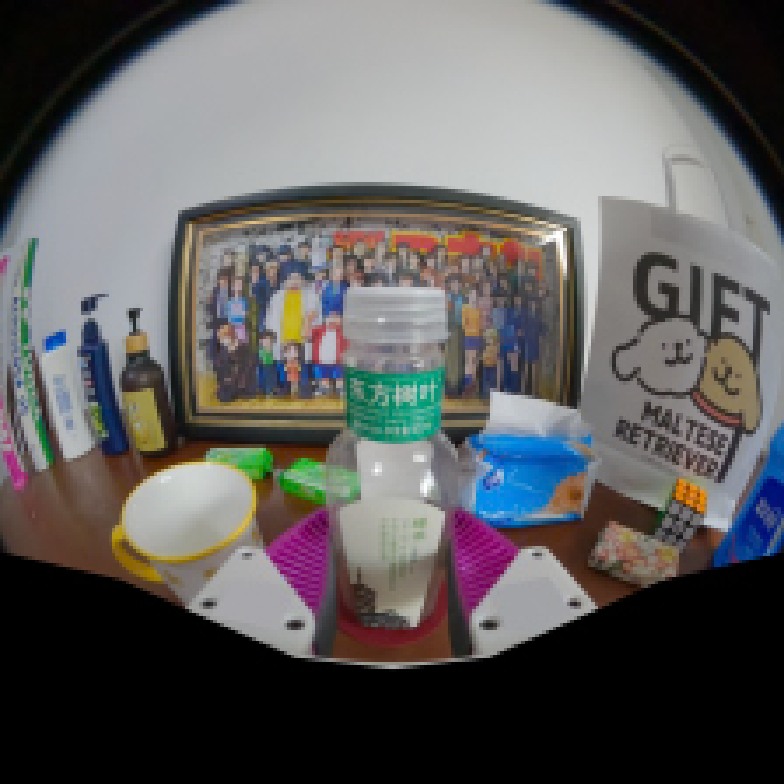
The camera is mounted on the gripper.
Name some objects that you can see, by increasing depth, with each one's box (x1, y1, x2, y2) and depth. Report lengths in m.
white yellow mug: [112, 462, 262, 606]; 0.165 m
blue tissue pack: [462, 434, 595, 528]; 0.249 m
brown pump bottle: [119, 308, 178, 455]; 0.282 m
green small packet: [276, 458, 360, 504]; 0.291 m
green small packet: [206, 448, 273, 480]; 0.313 m
framed picture: [168, 186, 581, 444]; 0.356 m

